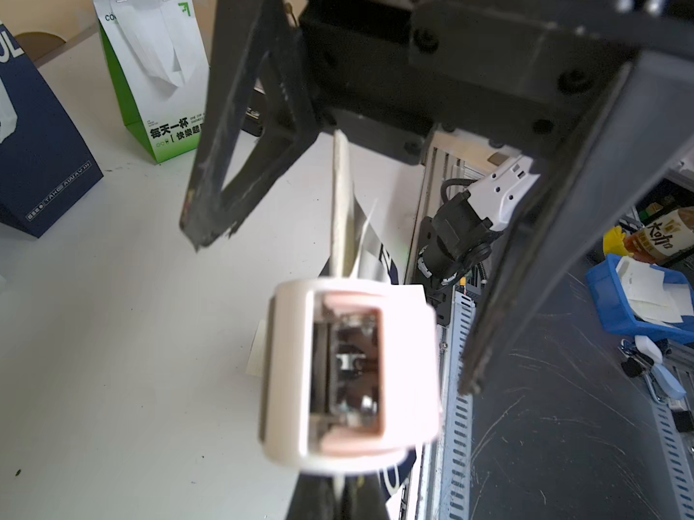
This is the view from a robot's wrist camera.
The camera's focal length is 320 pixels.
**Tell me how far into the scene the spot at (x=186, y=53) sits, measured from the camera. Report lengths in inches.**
Approx. 17.5 inches.

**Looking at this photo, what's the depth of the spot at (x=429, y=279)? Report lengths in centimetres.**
Approx. 53.8 centimetres.

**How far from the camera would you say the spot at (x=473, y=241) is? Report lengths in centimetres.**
Approx. 44.9 centimetres.

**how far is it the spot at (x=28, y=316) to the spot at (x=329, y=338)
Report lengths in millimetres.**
Approx. 457 millimetres.

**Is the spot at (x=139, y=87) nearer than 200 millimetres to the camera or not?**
Nope.

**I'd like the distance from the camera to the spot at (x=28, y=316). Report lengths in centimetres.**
Approx. 35.5 centimetres.

